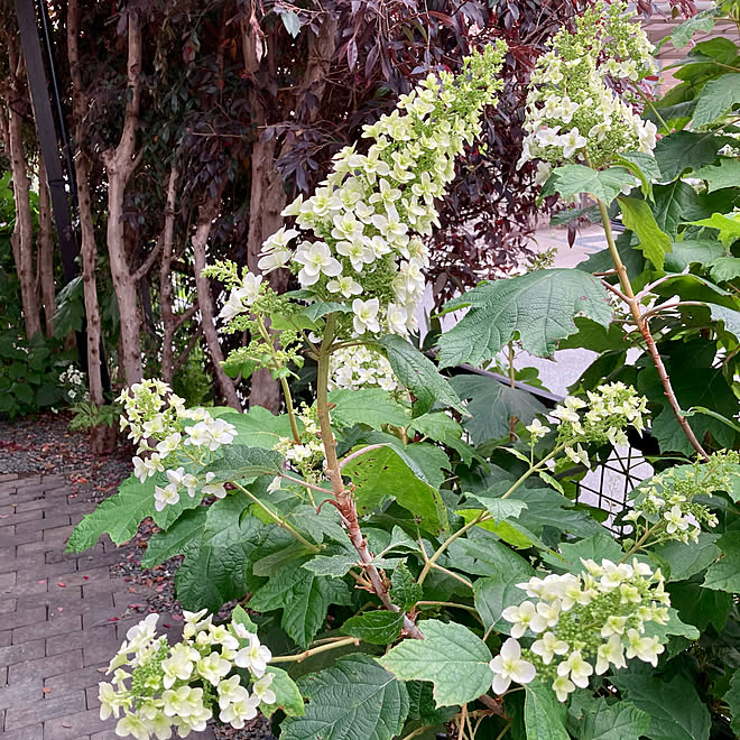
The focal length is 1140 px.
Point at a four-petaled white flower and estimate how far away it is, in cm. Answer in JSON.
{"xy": [510, 667], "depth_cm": 89.9}
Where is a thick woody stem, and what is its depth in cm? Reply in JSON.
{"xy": [341, 489], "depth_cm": 102.4}
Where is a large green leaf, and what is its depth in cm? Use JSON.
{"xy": [523, 314], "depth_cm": 114.9}
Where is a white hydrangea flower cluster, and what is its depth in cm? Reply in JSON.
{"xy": [386, 200], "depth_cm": 98.2}
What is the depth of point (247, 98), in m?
2.527
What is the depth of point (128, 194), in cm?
325.5
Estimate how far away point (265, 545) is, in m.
1.109
